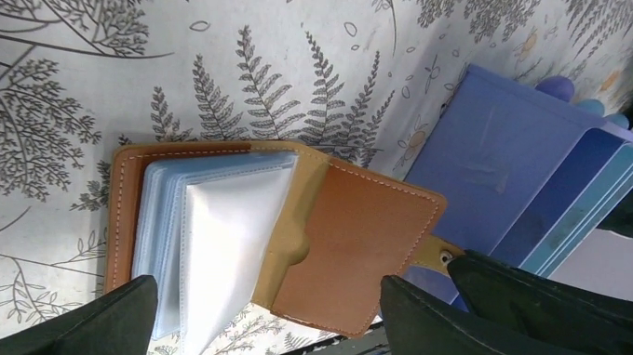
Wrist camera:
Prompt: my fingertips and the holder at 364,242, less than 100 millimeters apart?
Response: yes

